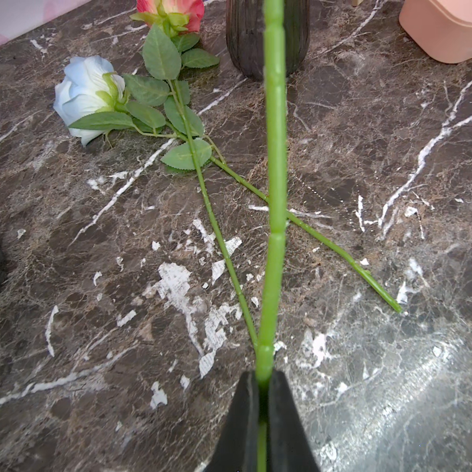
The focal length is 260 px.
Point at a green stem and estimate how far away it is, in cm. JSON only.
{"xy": [177, 99], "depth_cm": 30.7}
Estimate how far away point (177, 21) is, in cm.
32.5
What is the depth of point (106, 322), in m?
0.24
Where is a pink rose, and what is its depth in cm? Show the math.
Pixel: (177, 17)
Endpoints: (132, 16), (202, 16)
Apparent size = 202 - 132 = 70 px
Real size ≈ 8.6 cm
Distance = focal length × real size / apparent size = 260 × 8.6 / 70 = 31.9 cm
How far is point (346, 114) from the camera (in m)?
0.31
